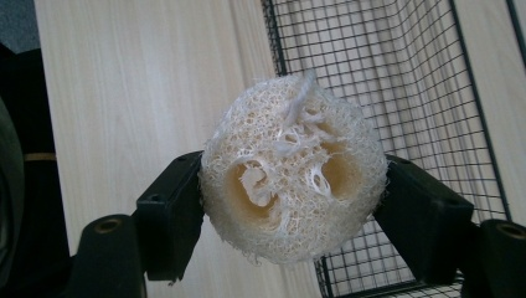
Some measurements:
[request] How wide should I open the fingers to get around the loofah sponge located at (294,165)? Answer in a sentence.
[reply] Side to side, the width of the loofah sponge located at (294,165) is about 2.1 inches.
